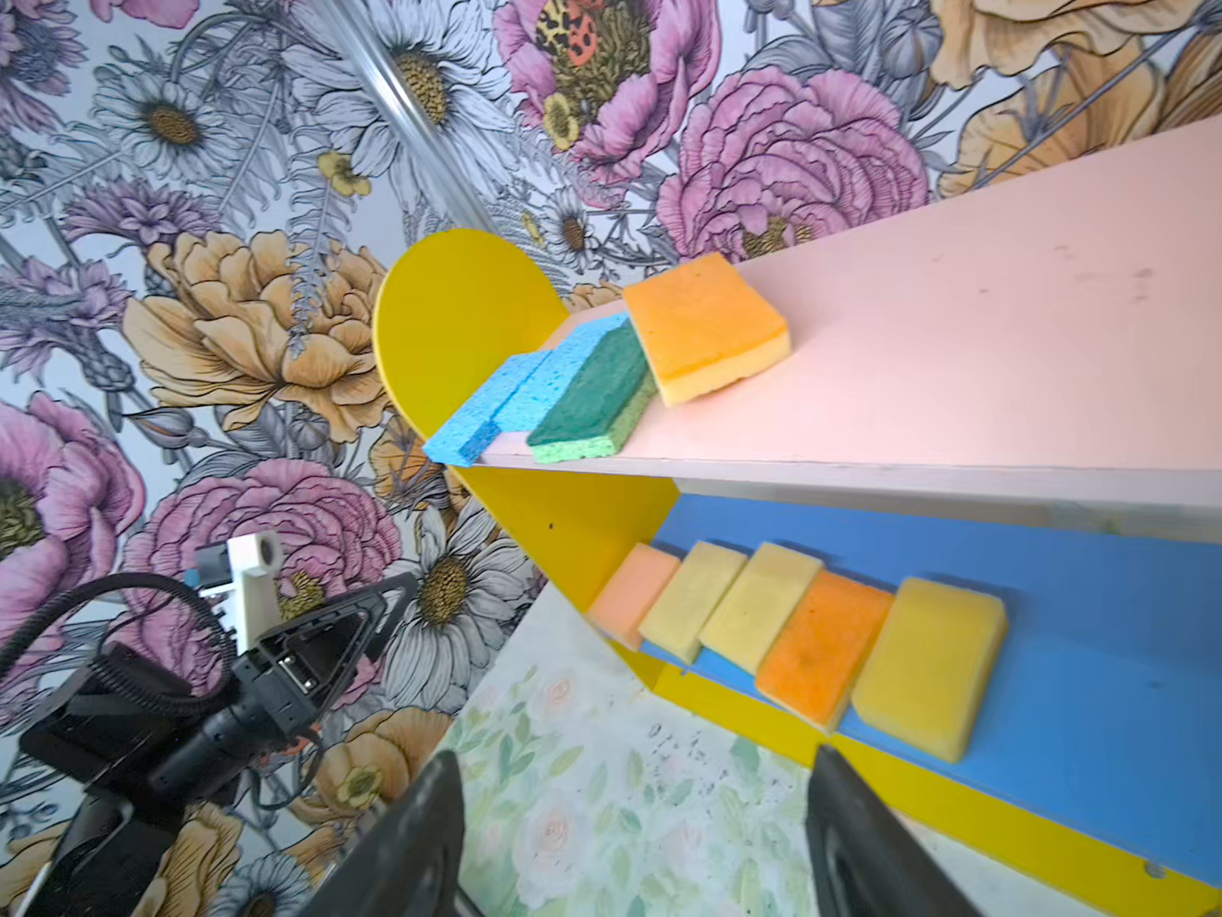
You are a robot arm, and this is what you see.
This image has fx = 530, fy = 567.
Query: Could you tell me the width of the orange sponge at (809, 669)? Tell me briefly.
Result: I'd estimate 67 millimeters.
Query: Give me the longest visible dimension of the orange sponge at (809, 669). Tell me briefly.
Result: About 113 millimeters, I think.
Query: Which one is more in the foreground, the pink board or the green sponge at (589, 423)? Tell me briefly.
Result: That's the pink board.
